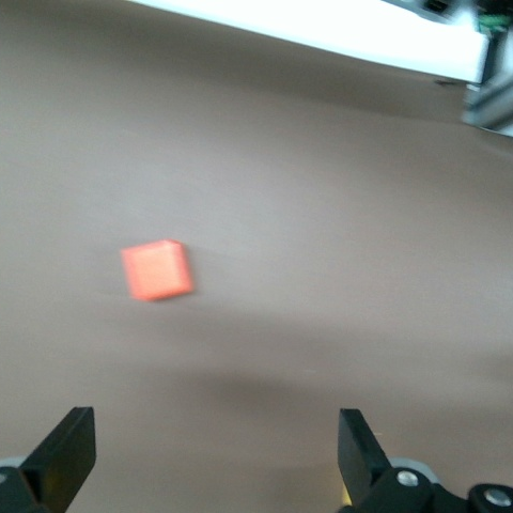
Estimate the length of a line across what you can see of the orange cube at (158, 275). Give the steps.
Actual size ≈ 5.5 cm
Opposite edges: (151, 242), (164, 298)
Size in pixels = √((164 − 151)² + (298 − 242)²) = 57 px
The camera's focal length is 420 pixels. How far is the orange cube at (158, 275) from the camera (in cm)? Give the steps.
Depth = focal length × actual size ÷ size in pixels = 420 × 5.5 ÷ 57 = 40.5 cm
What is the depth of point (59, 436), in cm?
12.6
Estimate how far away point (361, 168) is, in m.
0.450
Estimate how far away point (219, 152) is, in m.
0.444
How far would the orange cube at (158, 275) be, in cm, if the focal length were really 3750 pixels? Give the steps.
Depth = focal length × actual size ÷ size in pixels = 3750 × 5.5 ÷ 57 = 361.8 cm
